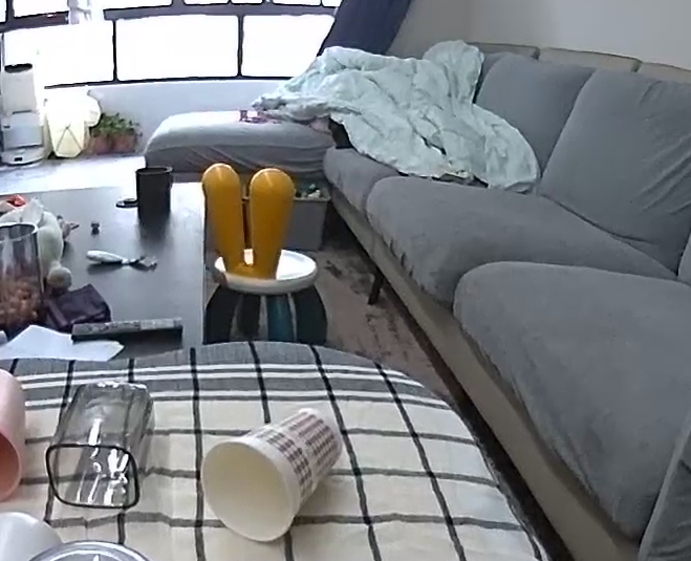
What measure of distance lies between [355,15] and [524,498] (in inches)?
111.50

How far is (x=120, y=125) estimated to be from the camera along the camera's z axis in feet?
14.761

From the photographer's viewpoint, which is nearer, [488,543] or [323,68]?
[488,543]

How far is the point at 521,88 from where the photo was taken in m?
2.363

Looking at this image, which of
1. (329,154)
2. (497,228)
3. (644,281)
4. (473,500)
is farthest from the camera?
(329,154)

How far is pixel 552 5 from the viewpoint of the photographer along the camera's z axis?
8.407 ft

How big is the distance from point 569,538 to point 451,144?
59.26 inches

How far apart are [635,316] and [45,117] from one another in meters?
4.384

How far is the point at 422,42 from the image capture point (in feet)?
11.204

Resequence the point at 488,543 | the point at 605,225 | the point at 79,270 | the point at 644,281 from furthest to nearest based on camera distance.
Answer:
the point at 605,225
the point at 644,281
the point at 79,270
the point at 488,543

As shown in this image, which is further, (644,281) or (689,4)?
(689,4)

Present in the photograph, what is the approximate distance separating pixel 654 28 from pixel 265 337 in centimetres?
166.0

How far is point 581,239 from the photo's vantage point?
4.981ft

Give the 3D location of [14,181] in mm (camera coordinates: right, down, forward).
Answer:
(-1957, -660, 3510)

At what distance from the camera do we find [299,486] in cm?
39.8

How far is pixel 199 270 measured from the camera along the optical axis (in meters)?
1.133

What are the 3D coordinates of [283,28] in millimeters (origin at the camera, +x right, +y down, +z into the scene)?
(-411, -1917, 4621)

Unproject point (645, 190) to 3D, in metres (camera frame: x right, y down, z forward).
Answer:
(0.792, -0.261, 1.571)

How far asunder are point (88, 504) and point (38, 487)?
50 millimetres

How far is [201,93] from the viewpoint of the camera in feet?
15.171

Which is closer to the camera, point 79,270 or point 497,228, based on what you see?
point 79,270

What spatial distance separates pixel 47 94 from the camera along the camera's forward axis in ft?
14.066

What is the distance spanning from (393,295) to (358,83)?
1081mm
